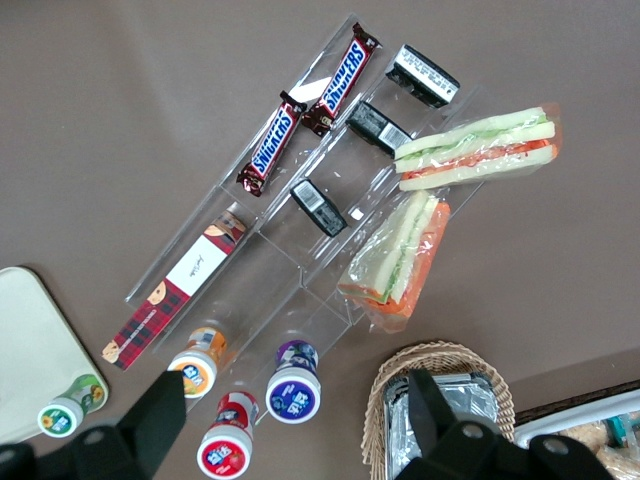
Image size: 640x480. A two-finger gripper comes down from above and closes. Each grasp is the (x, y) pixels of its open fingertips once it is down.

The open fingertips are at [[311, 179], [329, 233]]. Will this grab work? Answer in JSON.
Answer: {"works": false, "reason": "finger_hits_object"}

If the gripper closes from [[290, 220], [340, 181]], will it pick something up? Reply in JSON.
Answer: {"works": true}

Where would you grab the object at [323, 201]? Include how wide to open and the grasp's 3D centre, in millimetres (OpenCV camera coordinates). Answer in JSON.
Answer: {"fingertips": [[302, 219], [335, 191]], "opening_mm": 53, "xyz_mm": [-7, -43, 468]}

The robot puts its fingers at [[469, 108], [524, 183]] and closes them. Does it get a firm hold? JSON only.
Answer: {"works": false, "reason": "slips"}

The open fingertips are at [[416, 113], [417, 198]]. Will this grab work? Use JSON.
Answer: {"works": false, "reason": "slips"}

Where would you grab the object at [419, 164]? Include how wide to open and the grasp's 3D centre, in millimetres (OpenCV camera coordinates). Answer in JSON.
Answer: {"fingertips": [[494, 97], [500, 194]], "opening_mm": 87, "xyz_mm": [157, -85, 347]}

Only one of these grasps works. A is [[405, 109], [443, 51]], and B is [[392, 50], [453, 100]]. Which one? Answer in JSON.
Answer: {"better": "A", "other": "blocked"}

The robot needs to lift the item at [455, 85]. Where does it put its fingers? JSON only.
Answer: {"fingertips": [[408, 96], [434, 59]]}

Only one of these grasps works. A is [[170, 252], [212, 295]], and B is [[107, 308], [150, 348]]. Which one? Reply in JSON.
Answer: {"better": "A", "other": "off_balance"}

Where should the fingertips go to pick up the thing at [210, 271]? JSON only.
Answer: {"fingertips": [[157, 277], [194, 306]]}

